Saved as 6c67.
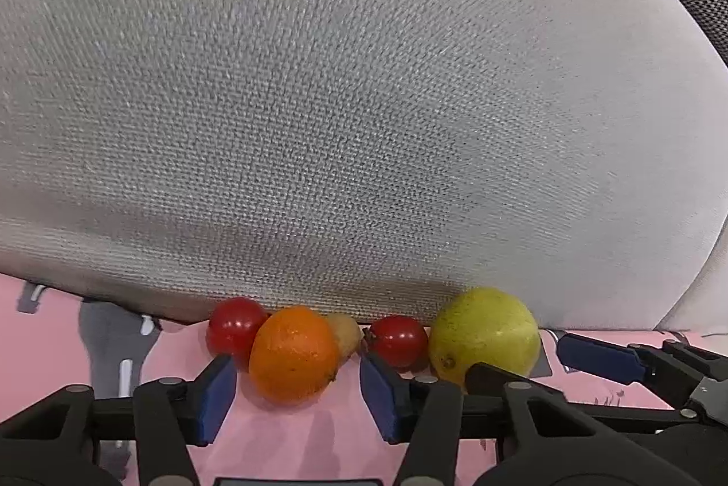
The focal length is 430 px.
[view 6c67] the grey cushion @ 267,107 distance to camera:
167 mm
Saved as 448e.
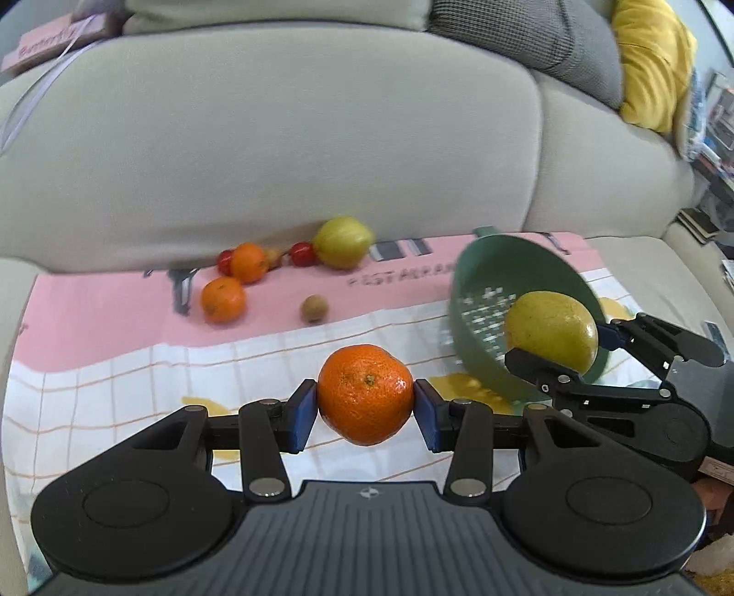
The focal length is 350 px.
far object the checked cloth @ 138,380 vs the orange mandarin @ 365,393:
The checked cloth
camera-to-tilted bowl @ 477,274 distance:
395 mm
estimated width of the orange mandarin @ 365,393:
42 mm
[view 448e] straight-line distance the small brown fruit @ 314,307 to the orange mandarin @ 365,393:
224 mm
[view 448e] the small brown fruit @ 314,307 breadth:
30 mm
